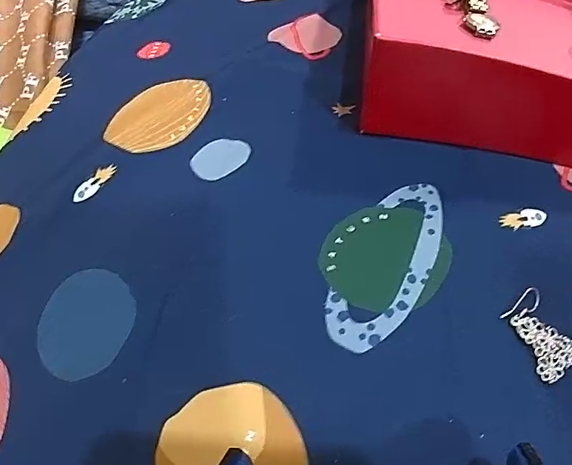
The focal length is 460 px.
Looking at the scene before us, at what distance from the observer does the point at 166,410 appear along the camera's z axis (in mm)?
128

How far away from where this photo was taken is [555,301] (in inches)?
5.67

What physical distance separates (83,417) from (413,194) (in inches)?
5.62

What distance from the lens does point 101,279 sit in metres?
0.157

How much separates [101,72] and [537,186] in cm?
23.7

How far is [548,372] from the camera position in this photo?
12.9 centimetres

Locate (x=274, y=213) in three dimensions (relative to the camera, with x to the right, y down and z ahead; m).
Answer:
(-0.004, -0.007, 0.169)

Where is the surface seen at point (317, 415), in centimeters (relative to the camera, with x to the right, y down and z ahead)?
(0.8, 5.3, 12.6)

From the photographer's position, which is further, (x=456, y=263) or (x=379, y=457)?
(x=456, y=263)

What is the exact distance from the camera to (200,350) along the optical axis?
13.9 cm

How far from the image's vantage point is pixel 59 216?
0.579 ft

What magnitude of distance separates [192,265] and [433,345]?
0.283ft

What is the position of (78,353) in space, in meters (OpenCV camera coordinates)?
(-0.073, 0.037, 0.141)

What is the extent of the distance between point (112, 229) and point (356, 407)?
0.113m

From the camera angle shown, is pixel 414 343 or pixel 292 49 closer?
pixel 414 343

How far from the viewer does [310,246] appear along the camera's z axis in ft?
0.525

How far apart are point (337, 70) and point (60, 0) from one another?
25.7 cm

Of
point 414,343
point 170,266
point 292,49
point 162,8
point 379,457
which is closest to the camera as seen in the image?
point 379,457

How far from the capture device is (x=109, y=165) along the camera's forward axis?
0.191 metres

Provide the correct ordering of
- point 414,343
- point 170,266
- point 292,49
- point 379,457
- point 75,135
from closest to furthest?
point 379,457 → point 414,343 → point 170,266 → point 75,135 → point 292,49

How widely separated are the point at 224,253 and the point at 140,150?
0.071 meters

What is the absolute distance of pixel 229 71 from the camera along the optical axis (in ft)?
0.742
